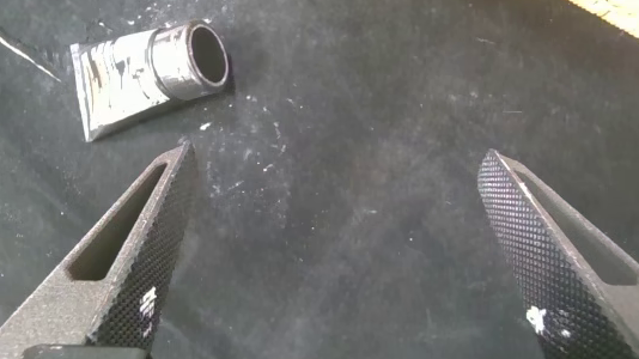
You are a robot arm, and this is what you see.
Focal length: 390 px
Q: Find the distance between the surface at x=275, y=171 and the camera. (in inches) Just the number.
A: 10.8
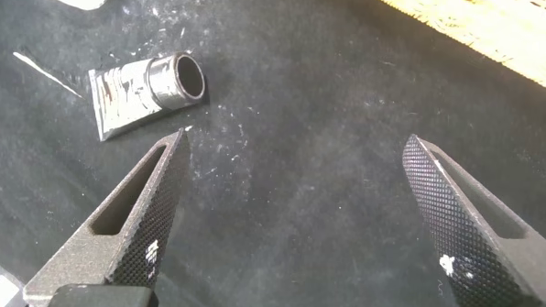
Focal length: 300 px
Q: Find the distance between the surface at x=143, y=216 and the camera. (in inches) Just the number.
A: 3.5
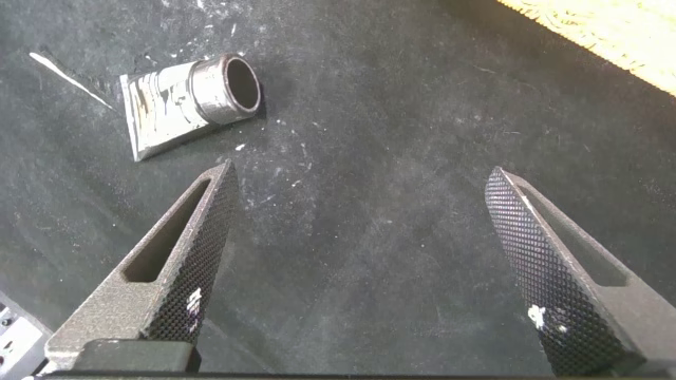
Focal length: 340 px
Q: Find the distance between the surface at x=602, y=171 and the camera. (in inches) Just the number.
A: 9.1
